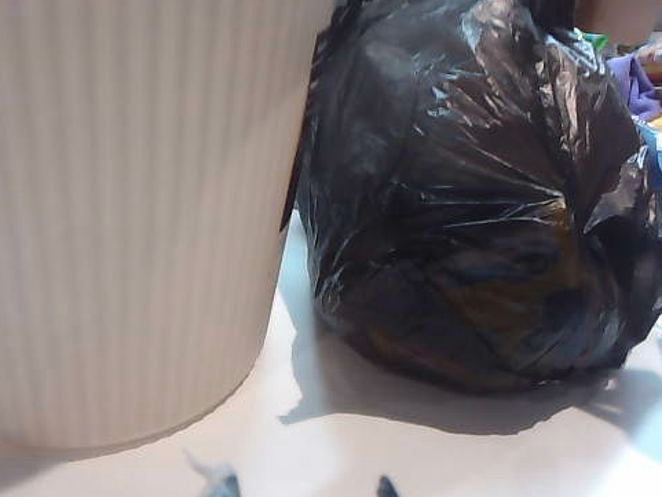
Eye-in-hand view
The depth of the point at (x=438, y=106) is 13.1 inches.
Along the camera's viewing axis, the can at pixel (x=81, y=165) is 8.6 inches out.
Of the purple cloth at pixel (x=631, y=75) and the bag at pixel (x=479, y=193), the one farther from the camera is the purple cloth.
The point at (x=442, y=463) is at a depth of 12.8 inches.
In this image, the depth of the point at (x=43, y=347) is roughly 10.3 inches.
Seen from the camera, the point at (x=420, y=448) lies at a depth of 13.1 inches.
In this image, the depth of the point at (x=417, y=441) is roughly 13.2 inches.
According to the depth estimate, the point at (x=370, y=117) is 14.8 inches from the camera.
